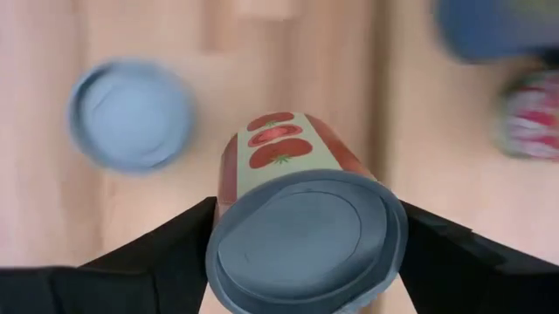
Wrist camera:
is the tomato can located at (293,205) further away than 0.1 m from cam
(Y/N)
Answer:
N.
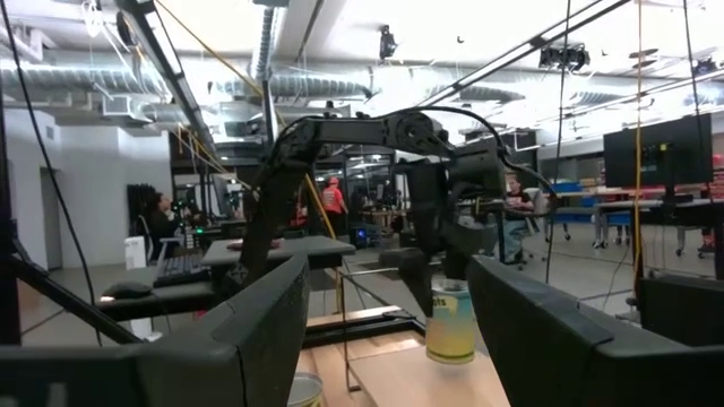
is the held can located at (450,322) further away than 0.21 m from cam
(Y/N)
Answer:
Y.
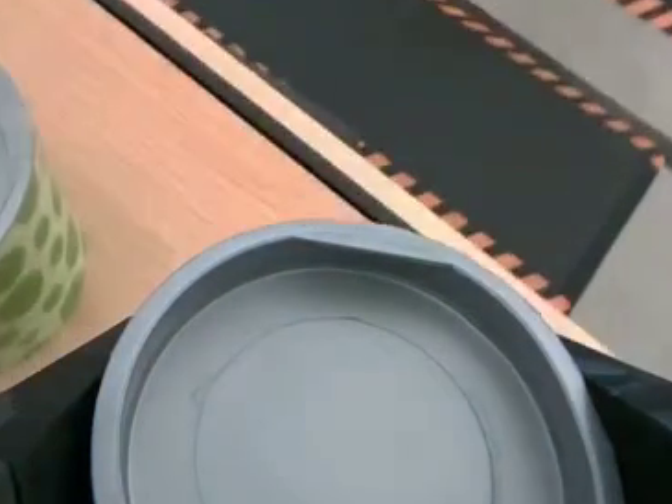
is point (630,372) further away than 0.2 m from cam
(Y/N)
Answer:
N.
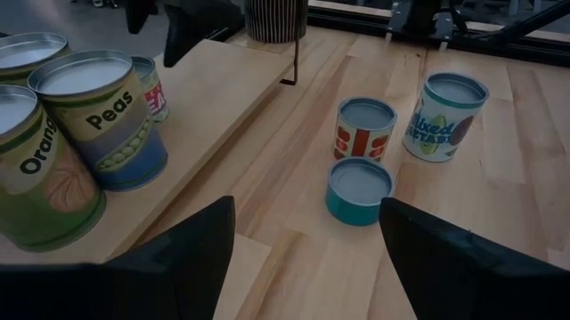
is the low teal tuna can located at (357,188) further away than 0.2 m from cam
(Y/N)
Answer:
Y.
